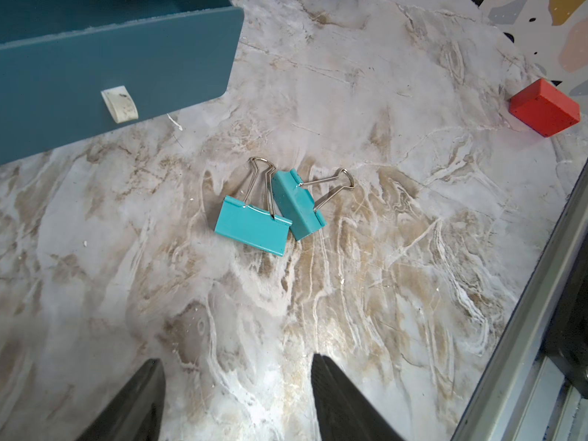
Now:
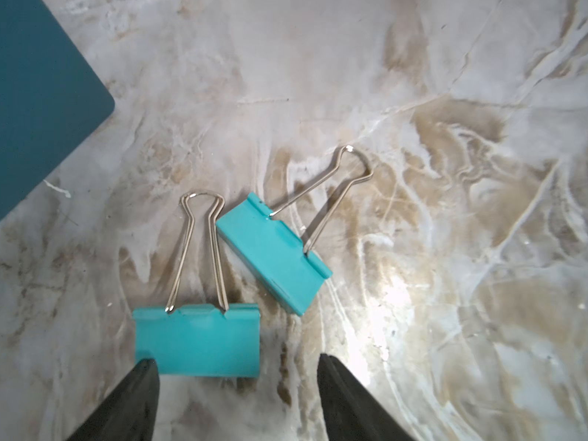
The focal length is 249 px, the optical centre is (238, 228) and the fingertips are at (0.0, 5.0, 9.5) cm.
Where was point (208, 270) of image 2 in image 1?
[257, 202]
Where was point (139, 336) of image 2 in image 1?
[222, 212]
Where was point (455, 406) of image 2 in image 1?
[372, 319]
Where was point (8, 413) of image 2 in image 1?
[103, 240]
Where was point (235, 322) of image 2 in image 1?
[277, 224]
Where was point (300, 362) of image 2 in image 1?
[297, 269]
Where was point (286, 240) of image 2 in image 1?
[307, 200]
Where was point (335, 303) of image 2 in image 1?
[322, 245]
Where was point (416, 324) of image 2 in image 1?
[360, 271]
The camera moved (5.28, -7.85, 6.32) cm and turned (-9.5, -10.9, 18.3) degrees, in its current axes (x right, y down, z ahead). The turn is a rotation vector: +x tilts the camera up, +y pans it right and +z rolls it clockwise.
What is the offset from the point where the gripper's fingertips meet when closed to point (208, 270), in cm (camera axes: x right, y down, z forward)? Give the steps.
Match in image 1: (257, 202)
Lens distortion: small
Without the rotation = (257, 202) rotated by (9.5, 10.9, -18.3) degrees = (290, 145)
Shift in y = 145 - 270 = -125 px
Pixels from centre = 145 - 228 = -83 px
Depth = (focal length * move down - pixels from centre * move ahead) / shift = (249 * (-7.85) - (-83) * 6.32) / (-125) = (-1954.65 - (-524.56)) / (-125) = -1430.09 / (-125) = 11.4 cm
Right of the camera = (x - centre x) * depth / focal length = (208 - 238) * 11.4 / 249 = -1.4 cm
Down from the camera = (y - centre y) * depth / focal length = (270 - 228) * 11.4 / 249 = 1.9 cm
Offset = (right, down, depth) - fingertips = (-1.4, 1.9, 11.4) - (0.0, 5.0, 9.5) = (-1.4, -3.1, 1.9) cm
Between the fingers? no
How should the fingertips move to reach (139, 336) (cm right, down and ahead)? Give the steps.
Match in image 1: (222, 212)
Lens distortion: small
Without the rotation = (222, 212) rotated by (9.5, 10.9, -18.3) degrees = (258, 169)
Shift in y = 169 - 336 = -167 px
Pixels from centre = 169 - 228 = -59 px
Depth = (focal length * move down - pixels from centre * move ahead) / shift = (249 * (-7.85) - (-59) * 6.32) / (-167) = (-1954.65 - (-372.88)) / (-167) = -1581.77 / (-167) = 9.5 cm
Right of the camera ≈ -3.8 cm
Down from the camera ≈ 3.8 cm
Offset = (right, down, depth) - fingertips = (-3.8, 3.8, 9.5) - (0.0, 5.0, 9.5) = (-3.8, -1.2, 0.0) cm
Between the fingers? maybe
